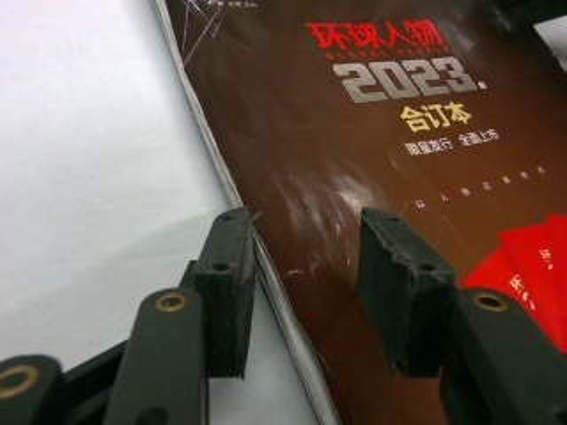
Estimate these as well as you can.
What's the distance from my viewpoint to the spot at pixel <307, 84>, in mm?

Depth: 159 millimeters.

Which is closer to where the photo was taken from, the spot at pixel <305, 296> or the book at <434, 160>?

the spot at pixel <305, 296>

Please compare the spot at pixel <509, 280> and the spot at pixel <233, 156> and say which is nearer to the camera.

The spot at pixel <233, 156> is closer to the camera.

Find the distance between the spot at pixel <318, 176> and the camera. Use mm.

That's 128 millimeters.

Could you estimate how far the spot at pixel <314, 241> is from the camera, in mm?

It's 109 millimeters away.

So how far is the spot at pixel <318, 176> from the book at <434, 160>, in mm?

Roughly 66 millimeters in a straight line.

